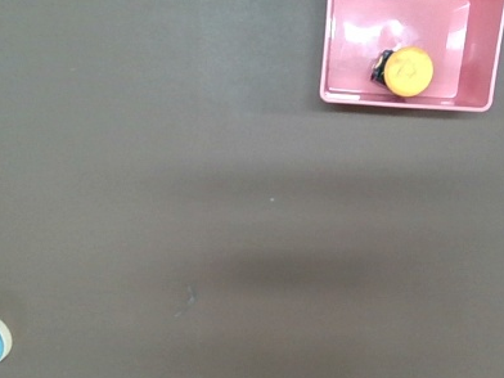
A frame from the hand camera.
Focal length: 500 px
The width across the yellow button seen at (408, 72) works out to 39 mm.
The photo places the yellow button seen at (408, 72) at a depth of 402 mm.
